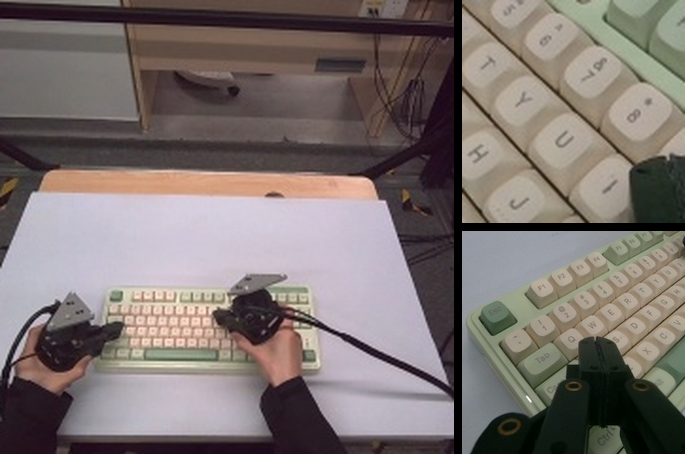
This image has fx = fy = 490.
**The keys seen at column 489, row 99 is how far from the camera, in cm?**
14

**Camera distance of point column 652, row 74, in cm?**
13

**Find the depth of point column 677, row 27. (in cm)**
13

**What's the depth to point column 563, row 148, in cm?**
13

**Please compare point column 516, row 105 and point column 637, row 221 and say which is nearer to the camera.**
point column 637, row 221

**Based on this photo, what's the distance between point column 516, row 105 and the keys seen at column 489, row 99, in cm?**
1

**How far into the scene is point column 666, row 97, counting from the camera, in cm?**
12

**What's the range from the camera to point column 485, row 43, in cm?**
16

